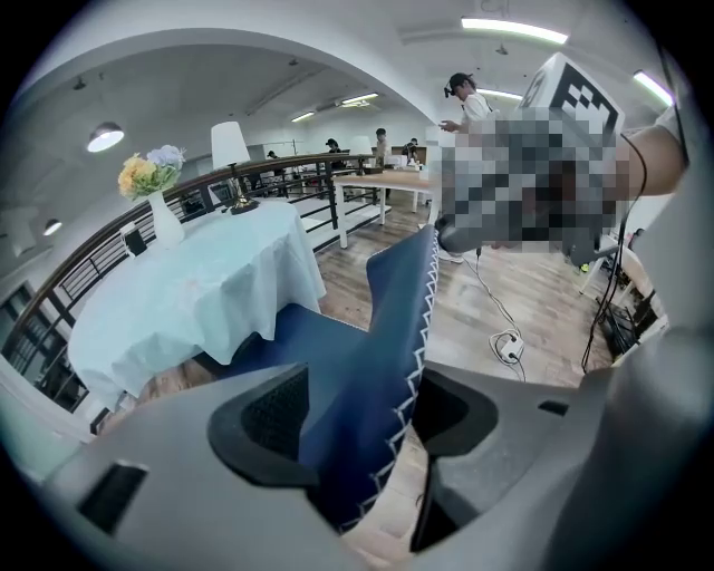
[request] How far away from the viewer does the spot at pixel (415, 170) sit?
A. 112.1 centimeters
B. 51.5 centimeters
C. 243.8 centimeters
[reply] C. 243.8 centimeters
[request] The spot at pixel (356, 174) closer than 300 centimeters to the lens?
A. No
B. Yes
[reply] B. Yes
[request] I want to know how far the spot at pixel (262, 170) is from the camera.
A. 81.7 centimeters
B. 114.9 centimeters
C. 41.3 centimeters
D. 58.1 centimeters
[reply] B. 114.9 centimeters
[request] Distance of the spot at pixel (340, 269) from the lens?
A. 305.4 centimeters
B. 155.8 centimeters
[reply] B. 155.8 centimeters
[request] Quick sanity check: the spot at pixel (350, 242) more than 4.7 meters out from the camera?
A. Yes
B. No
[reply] B. No
